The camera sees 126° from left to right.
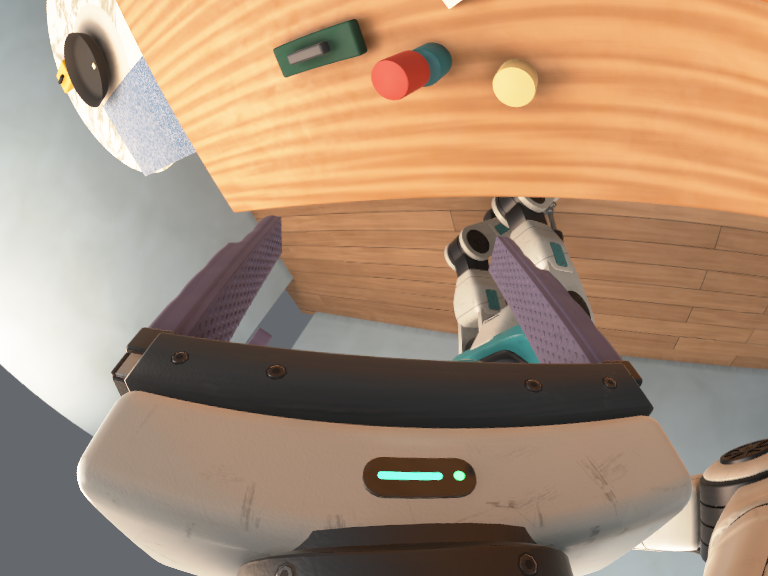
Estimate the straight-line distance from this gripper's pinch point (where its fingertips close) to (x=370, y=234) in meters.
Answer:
1.68

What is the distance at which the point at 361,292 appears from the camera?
2323 millimetres

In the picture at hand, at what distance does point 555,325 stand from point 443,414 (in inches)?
3.33

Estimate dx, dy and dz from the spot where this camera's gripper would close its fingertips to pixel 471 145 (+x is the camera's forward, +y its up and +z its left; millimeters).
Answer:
(266, 182, -125)

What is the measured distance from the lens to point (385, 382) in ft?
0.24

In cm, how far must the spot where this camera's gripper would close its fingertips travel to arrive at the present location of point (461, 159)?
35.5

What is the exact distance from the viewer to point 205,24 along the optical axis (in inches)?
17.92

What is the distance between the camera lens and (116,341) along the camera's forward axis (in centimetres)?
144.8

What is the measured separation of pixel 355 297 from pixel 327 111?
191.2 cm

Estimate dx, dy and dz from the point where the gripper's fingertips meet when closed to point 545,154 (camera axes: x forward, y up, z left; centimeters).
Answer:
(22.3, 16.0, -22.3)

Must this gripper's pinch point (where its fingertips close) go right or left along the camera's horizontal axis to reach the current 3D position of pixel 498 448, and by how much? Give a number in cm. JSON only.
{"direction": "right", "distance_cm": 1.8}

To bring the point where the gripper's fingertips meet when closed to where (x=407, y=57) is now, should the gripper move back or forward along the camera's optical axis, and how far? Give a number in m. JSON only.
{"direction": "forward", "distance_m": 0.131}

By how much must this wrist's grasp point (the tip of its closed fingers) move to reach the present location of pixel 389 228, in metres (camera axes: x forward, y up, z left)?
(1.559, 0.276, -0.025)

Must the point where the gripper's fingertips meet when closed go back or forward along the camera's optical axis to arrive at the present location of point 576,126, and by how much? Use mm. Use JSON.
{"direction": "forward", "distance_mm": 171}

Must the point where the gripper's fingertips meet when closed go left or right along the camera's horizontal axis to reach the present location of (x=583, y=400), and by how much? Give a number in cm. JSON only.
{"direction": "right", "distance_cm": 4.4}

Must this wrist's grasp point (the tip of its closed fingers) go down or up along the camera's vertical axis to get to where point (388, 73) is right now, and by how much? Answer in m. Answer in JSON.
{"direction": "up", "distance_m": 0.211}

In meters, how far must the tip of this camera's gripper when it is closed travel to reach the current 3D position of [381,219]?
1.57

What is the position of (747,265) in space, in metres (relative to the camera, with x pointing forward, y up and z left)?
(0.911, 0.096, -1.549)

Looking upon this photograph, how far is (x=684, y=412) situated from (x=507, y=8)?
1.99 m

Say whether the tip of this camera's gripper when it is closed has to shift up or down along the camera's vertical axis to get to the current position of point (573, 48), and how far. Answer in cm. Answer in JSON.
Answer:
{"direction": "up", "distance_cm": 25.7}
